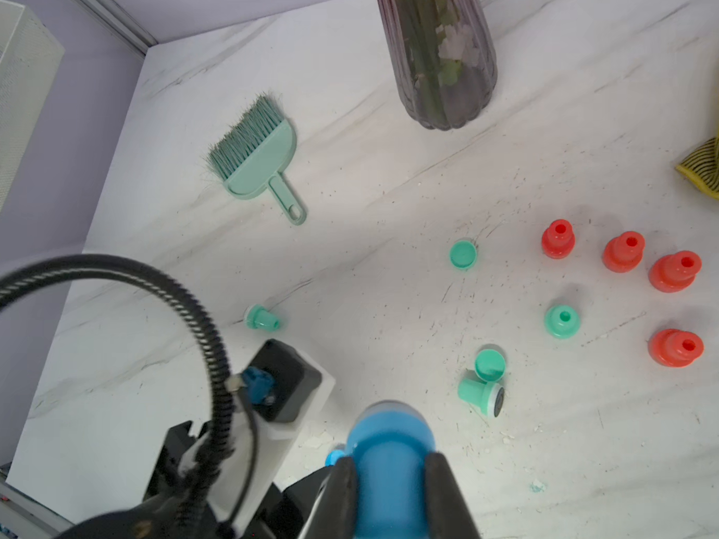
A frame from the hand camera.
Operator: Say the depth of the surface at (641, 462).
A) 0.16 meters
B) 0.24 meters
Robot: B
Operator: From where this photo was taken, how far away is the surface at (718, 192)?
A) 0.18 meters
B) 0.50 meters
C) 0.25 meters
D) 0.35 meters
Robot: C
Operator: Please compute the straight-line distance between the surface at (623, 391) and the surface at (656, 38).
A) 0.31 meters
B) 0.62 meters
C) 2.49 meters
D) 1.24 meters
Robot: A
